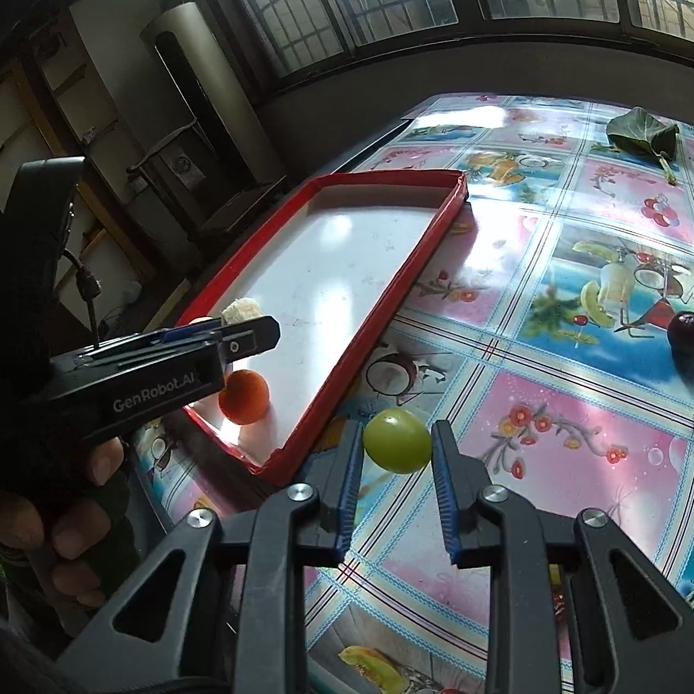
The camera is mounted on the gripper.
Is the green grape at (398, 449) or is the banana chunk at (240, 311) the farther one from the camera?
banana chunk
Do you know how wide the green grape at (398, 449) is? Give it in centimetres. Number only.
2.6
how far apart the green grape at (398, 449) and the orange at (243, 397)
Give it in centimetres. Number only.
12.7
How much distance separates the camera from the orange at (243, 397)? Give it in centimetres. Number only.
19.3
